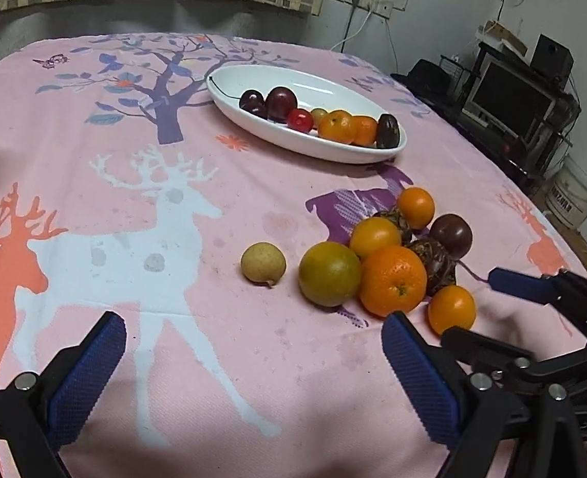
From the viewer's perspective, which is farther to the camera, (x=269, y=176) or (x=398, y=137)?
(x=398, y=137)

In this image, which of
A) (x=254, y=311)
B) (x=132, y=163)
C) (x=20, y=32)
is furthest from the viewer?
(x=20, y=32)

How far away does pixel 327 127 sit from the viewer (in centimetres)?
31.7

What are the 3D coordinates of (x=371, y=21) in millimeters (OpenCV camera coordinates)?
(382, -954, 1139)

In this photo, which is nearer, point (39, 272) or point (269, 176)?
point (39, 272)

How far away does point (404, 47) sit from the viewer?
127.1 cm

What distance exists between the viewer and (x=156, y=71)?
391mm

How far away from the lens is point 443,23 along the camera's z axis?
1212 mm

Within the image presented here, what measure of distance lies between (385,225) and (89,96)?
35.7 centimetres

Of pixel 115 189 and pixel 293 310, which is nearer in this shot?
pixel 293 310

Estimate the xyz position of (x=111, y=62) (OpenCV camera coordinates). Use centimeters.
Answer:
(-27.7, -27.8, 37.9)

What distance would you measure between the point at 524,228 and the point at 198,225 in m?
0.426

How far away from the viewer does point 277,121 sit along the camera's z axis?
1.125 feet

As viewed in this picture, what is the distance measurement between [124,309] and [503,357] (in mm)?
195

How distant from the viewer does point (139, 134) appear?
0.872 feet

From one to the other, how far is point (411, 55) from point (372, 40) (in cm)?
24.8

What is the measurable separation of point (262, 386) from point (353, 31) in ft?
4.681

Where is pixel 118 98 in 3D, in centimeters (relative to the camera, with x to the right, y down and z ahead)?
(-20.5, -16.9, 30.9)

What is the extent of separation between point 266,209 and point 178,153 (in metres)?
0.098

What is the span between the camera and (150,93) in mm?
333

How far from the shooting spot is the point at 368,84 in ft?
2.117

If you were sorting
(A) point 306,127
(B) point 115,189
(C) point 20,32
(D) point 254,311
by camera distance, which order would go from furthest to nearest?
(C) point 20,32 → (A) point 306,127 → (B) point 115,189 → (D) point 254,311

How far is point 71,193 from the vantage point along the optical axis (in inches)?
7.38
